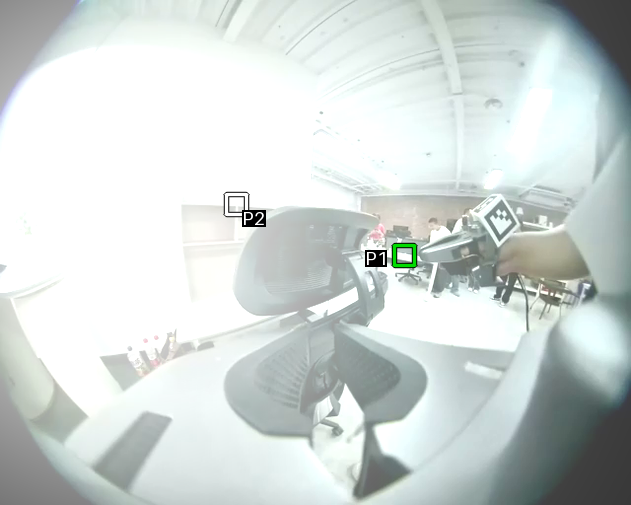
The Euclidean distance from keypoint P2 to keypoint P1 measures 2.73 m.
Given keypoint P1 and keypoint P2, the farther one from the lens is keypoint P1.
